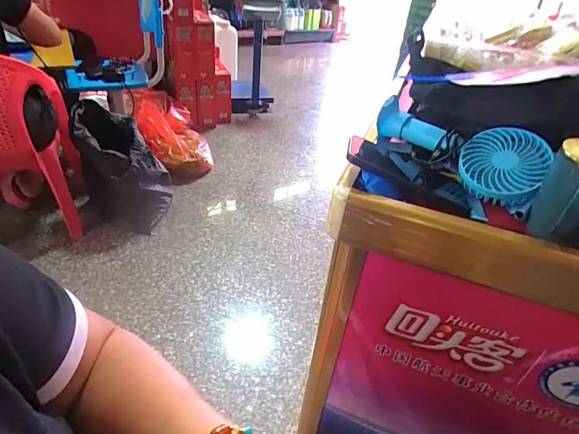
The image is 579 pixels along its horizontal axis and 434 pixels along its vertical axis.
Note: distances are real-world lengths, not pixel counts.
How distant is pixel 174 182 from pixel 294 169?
51.9 cm

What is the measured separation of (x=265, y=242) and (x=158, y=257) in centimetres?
36.7

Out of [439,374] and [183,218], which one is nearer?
[439,374]

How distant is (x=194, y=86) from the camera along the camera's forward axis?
163.8 cm

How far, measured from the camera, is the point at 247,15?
162.3cm

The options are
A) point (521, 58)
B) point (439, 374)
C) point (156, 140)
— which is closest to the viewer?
point (439, 374)

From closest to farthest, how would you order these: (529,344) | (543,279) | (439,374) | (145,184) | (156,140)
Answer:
(543,279)
(529,344)
(439,374)
(145,184)
(156,140)

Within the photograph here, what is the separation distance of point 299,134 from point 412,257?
1.573 m

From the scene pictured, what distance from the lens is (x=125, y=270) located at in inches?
46.69

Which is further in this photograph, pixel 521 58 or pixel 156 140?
pixel 156 140

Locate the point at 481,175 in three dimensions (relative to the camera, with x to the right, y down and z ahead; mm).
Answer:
(237, -52, 458)

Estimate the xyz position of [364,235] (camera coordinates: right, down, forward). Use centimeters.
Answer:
(8.6, 2.2, 42.8)

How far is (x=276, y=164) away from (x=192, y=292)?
771mm

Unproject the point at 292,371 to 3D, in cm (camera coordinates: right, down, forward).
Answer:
(0.7, 41.0, 98.5)

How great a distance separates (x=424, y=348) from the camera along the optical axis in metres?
0.522

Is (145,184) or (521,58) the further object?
(145,184)

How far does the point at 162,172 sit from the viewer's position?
4.367 feet

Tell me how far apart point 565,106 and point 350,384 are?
1.707 feet

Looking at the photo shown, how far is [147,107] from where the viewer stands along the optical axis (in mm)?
1432

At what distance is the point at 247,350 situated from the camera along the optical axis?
3.338 feet

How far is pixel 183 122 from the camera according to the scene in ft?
5.248

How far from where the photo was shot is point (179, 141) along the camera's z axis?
1520mm

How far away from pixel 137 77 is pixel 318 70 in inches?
67.63
